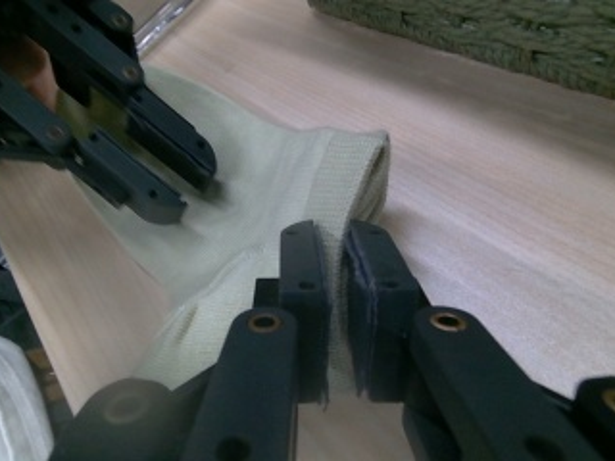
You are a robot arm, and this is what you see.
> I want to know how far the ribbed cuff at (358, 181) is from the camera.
It's 103 millimetres away.
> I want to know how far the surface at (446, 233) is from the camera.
It's 135 millimetres away.
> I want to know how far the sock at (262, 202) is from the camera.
It's 160 millimetres away.
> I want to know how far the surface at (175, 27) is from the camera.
It's 255 millimetres away.
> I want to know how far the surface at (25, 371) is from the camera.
It's 224 millimetres away.
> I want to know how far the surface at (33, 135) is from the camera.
It's 127 millimetres away.
